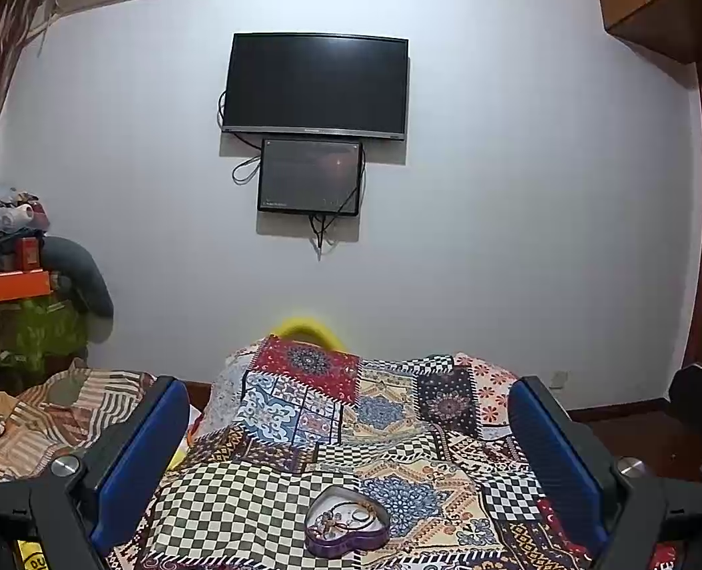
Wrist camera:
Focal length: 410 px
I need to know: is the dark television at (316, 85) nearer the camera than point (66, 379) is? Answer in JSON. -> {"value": false}
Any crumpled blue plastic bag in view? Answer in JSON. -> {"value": false}
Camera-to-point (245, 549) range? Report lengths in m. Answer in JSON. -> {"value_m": 0.38}
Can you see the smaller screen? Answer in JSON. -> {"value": true}
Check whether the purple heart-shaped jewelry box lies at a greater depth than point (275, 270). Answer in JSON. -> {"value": false}
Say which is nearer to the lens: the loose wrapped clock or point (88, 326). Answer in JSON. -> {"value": null}
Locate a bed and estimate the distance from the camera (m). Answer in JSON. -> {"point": [228, 511], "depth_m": 0.43}
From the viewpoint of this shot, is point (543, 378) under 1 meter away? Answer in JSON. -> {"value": false}
